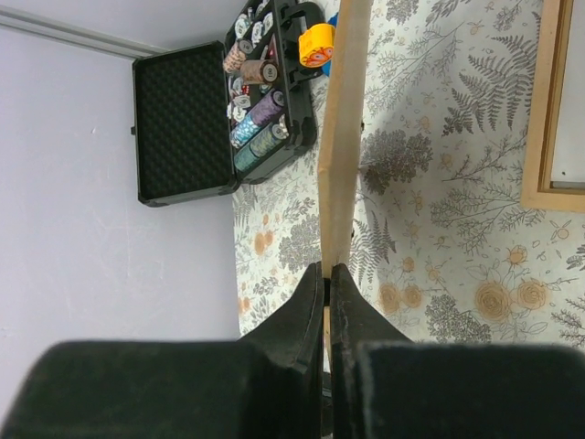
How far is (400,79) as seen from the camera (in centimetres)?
49.8

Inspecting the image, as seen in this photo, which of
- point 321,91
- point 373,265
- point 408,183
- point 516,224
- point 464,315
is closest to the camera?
point 516,224

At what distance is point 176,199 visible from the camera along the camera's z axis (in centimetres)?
82.8

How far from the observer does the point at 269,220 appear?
783 millimetres

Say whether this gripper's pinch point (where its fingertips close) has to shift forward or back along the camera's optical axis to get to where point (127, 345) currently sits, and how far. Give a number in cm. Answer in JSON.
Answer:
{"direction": "back", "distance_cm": 11.4}

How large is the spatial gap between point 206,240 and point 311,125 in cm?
41.9

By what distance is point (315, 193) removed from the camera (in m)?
0.651

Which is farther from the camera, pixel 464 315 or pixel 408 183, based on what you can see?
pixel 408 183

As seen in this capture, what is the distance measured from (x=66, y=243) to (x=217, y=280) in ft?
1.003

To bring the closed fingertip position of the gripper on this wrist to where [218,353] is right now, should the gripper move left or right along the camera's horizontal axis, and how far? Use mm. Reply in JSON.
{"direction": "left", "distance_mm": 20}

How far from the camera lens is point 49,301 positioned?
29.84 inches

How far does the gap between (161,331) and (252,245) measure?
0.261 m

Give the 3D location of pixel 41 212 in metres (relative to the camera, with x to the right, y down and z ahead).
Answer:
(-0.465, -0.012, 0.777)

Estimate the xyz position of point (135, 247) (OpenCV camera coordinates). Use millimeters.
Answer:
(-323, 58, 850)

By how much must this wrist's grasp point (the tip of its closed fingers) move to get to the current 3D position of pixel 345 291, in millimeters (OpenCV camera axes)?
(1, 0, -39)

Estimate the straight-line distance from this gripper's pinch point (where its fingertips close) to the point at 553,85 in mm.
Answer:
315

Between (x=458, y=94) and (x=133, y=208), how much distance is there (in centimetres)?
68.6

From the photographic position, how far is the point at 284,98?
0.638m

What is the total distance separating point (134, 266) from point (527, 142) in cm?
75.3

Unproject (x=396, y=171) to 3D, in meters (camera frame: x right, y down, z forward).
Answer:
(0.135, -0.062, 0.502)

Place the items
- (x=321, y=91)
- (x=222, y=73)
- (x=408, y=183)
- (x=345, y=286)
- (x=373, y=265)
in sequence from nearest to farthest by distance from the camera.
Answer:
1. (x=345, y=286)
2. (x=408, y=183)
3. (x=373, y=265)
4. (x=321, y=91)
5. (x=222, y=73)

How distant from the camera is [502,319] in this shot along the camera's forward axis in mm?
375

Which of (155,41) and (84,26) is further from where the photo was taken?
(155,41)

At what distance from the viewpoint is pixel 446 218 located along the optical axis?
0.435 metres

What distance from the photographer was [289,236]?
28.20 inches

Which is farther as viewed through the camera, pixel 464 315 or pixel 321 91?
pixel 321 91

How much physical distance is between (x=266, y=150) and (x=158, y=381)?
65.8cm
